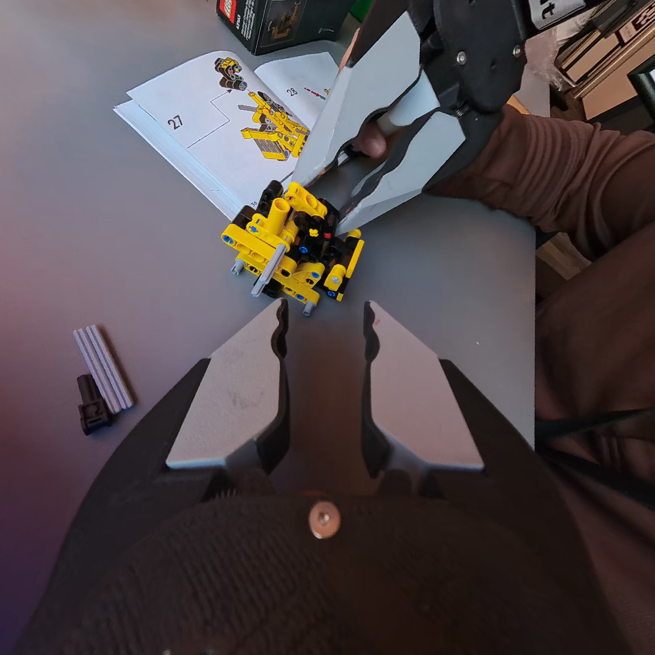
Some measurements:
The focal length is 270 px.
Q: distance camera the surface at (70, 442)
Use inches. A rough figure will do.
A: Around 4 in.
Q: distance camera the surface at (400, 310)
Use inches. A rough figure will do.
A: Around 8 in.
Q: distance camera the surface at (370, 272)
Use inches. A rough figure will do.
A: Around 8 in.
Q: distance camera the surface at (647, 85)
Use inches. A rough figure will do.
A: Around 22 in.
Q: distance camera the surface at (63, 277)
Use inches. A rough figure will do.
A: Around 5 in.
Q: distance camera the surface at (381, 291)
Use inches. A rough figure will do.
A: Around 8 in.
